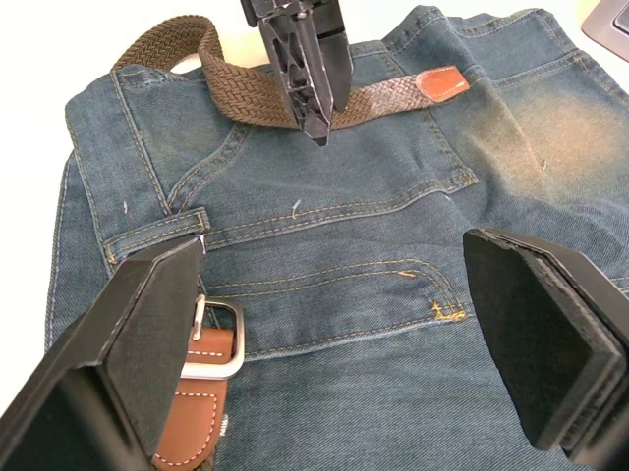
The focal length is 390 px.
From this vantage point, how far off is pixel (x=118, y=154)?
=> Estimated at 19.4 centimeters.
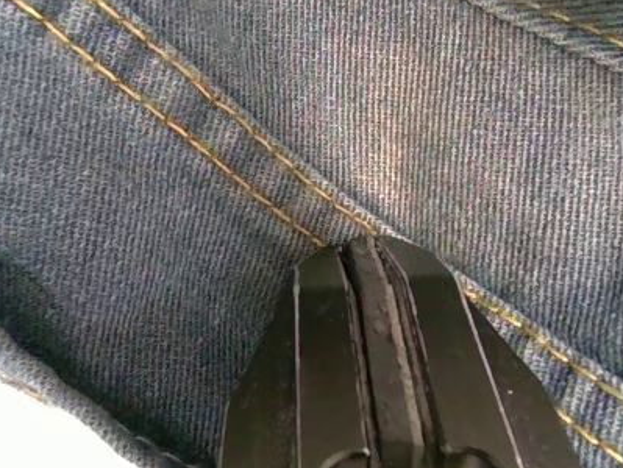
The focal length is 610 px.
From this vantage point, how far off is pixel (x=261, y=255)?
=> Estimated at 9.4 centimeters.
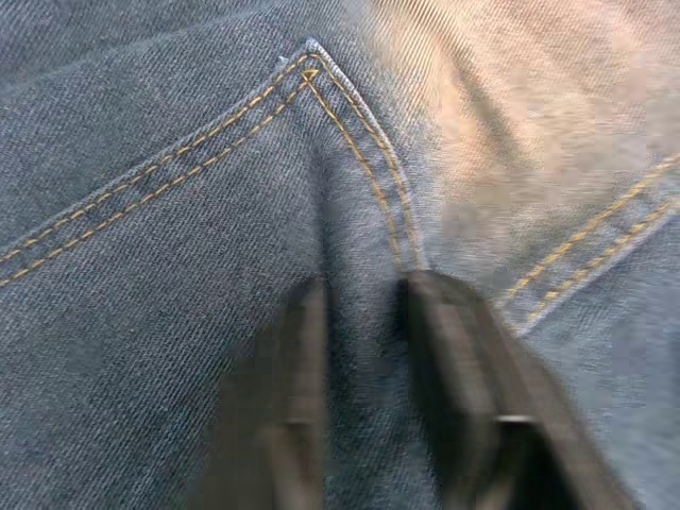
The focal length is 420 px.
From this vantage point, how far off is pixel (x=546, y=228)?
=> Estimated at 10.5 centimeters.
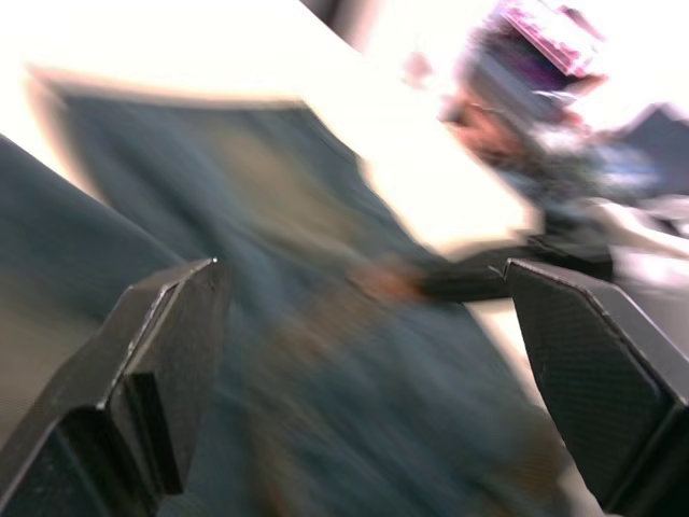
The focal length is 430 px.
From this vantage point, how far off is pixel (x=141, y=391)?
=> Estimated at 6.0 centimeters.
